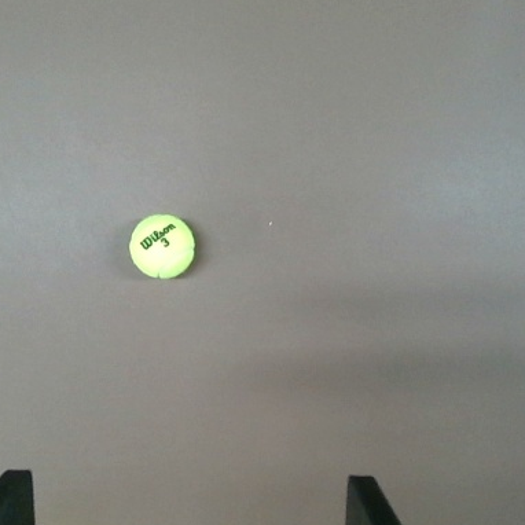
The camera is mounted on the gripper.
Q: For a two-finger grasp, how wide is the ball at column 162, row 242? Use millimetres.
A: Around 67 millimetres across.
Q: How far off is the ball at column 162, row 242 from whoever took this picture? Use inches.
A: Roughly 21.6 inches.
